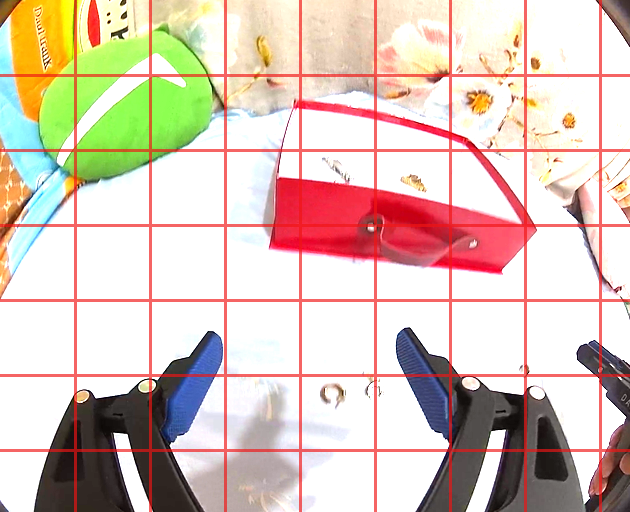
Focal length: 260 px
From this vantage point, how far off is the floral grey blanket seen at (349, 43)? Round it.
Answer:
about 37 cm
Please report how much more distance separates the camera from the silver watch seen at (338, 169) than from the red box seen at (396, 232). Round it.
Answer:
about 13 cm
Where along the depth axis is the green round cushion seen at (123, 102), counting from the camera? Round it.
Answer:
about 28 cm
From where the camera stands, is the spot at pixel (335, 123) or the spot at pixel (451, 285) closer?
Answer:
the spot at pixel (451, 285)
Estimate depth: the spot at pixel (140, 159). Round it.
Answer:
about 35 cm
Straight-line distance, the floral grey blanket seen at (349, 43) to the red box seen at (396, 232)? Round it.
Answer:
about 40 cm
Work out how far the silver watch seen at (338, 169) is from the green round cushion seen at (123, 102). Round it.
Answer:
about 39 cm
